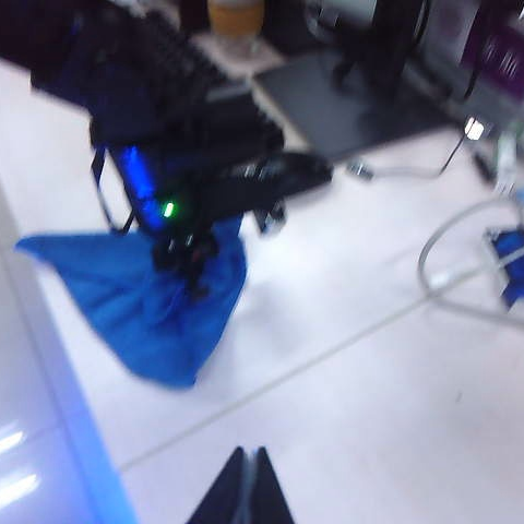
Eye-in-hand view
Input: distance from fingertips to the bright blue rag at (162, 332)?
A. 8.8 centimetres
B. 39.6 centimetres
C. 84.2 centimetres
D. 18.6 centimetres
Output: B. 39.6 centimetres
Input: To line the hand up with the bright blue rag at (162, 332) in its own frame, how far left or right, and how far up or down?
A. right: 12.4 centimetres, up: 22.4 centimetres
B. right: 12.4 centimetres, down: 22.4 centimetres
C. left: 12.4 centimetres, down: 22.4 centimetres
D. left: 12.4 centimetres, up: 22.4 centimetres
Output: C. left: 12.4 centimetres, down: 22.4 centimetres
